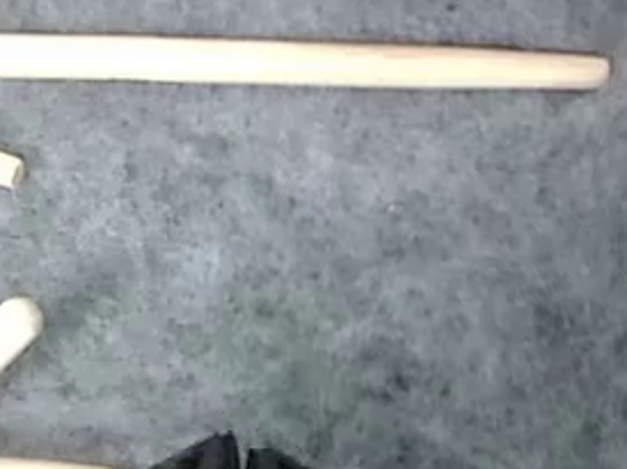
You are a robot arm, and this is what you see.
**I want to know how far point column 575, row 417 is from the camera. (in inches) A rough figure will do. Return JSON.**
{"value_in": 6}

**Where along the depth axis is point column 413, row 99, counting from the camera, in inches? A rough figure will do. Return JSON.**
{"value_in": 6}

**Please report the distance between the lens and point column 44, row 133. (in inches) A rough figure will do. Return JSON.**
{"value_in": 6}

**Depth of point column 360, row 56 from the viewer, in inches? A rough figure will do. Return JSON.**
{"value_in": 6}

